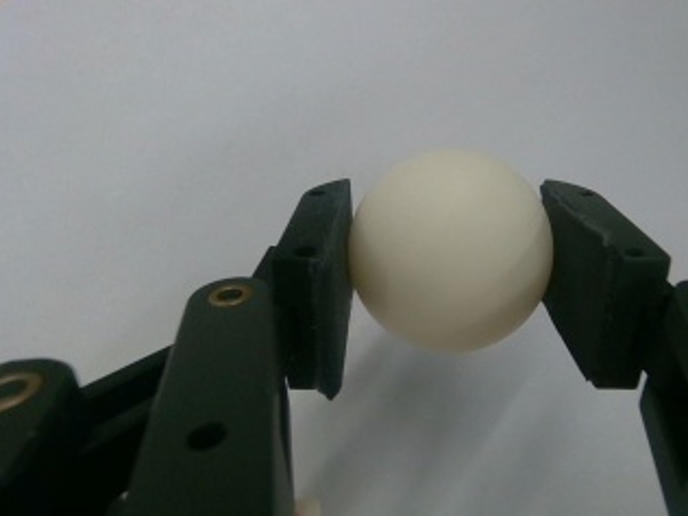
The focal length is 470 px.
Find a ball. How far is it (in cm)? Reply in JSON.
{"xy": [449, 238], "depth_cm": 8.8}
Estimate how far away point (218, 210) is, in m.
0.151
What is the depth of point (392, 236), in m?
0.092
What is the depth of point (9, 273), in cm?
13.5
